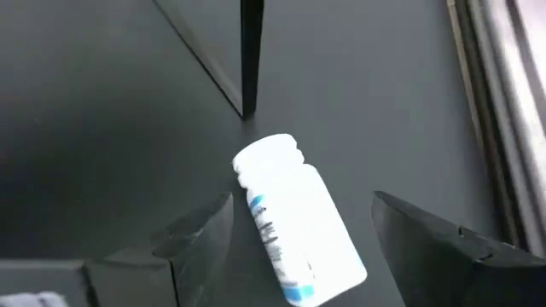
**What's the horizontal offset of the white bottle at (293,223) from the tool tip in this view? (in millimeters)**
2 mm to the left.

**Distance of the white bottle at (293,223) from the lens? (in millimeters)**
122 mm.

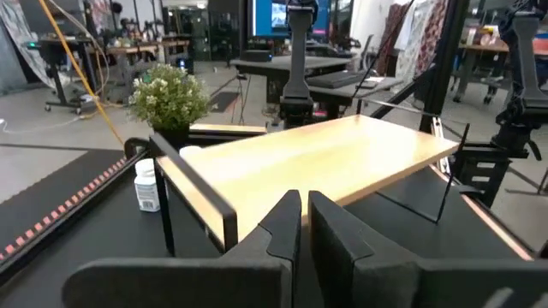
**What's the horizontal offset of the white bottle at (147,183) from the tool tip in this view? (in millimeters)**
230 mm to the left.

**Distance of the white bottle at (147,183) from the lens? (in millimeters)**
469 mm.

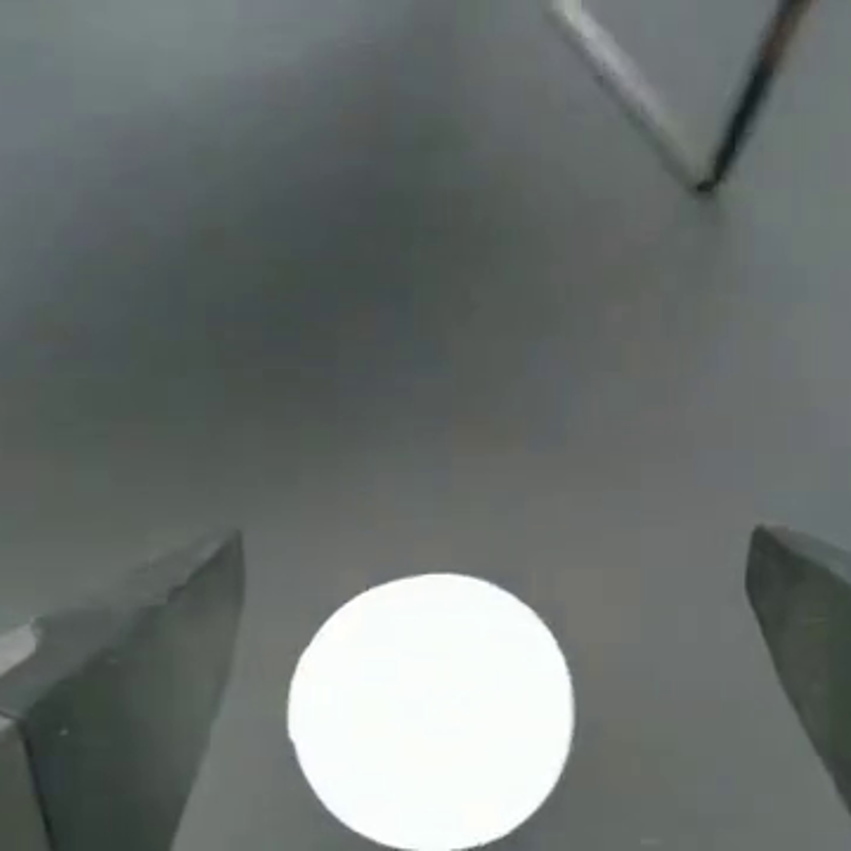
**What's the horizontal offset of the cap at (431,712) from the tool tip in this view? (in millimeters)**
8 mm to the left.

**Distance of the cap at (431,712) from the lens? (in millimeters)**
128 mm.

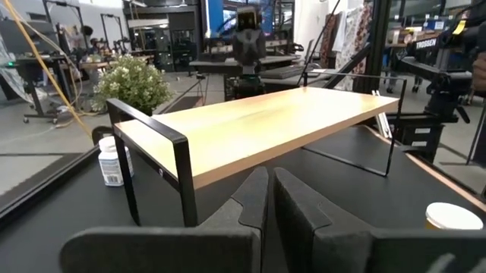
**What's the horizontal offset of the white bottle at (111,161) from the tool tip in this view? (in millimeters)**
249 mm to the left.

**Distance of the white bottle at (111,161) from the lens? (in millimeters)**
433 mm.

